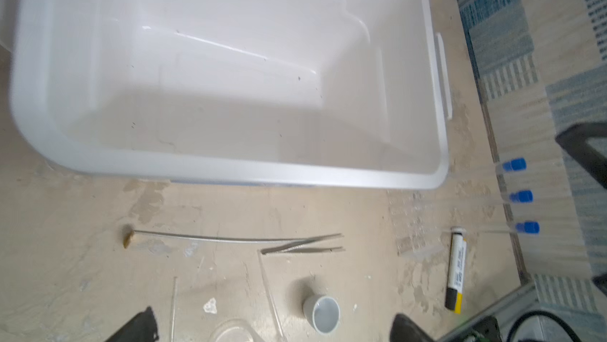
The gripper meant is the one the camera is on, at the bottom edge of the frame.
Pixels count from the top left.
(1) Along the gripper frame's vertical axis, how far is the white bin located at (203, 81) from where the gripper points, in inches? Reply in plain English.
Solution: 2.4 inches up in the tool frame.
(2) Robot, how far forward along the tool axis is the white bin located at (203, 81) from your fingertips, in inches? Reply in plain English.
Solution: Close to 11.4 inches.
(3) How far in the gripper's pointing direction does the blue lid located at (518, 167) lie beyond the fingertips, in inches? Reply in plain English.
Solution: Around 9.2 inches forward.
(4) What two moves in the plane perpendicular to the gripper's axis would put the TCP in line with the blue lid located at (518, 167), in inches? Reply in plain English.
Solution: Shift 13.0 inches right and 1.3 inches down.
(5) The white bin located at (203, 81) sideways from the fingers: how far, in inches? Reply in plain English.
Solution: 3.5 inches left, roughly.
